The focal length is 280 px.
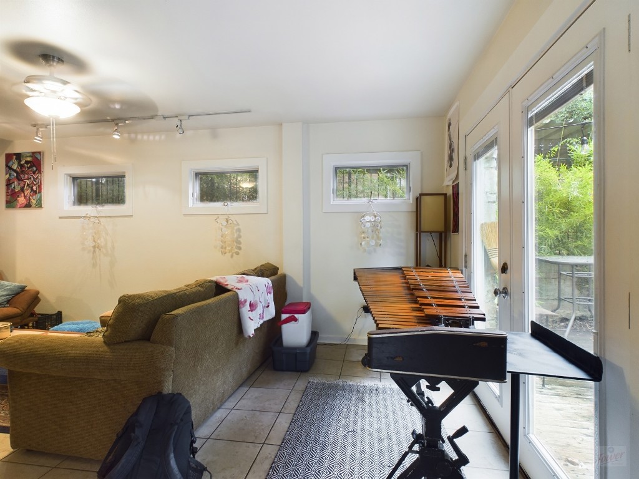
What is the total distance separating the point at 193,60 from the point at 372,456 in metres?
2.95

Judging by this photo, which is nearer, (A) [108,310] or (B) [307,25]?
(B) [307,25]

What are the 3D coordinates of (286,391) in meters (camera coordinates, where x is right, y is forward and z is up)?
(-0.27, 2.27, -1.24)

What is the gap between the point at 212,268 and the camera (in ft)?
11.7

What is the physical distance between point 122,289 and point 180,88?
2703mm

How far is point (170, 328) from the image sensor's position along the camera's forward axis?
4.89ft

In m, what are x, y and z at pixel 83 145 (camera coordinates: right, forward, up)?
(-3.20, 3.79, 1.27)

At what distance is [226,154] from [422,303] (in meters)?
3.09

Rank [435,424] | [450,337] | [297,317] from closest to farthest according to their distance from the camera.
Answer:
[450,337] < [435,424] < [297,317]

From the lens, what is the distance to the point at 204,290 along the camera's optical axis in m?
1.97

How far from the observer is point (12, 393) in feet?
5.22

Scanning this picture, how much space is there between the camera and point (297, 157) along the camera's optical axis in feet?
10.8

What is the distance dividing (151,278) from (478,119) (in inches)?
157

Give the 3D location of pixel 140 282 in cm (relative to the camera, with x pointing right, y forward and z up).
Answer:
(-237, 369, -56)

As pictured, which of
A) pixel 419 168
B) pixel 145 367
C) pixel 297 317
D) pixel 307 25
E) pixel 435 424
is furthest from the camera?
pixel 419 168

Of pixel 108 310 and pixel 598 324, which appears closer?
pixel 598 324

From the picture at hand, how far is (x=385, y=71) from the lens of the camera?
2.30 meters

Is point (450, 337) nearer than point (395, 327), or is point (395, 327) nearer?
point (450, 337)

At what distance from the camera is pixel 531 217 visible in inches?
54.8

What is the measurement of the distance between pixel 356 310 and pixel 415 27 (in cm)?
269

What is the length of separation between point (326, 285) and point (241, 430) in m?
1.82

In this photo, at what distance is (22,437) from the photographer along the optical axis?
1.59 m

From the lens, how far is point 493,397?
1.87 meters
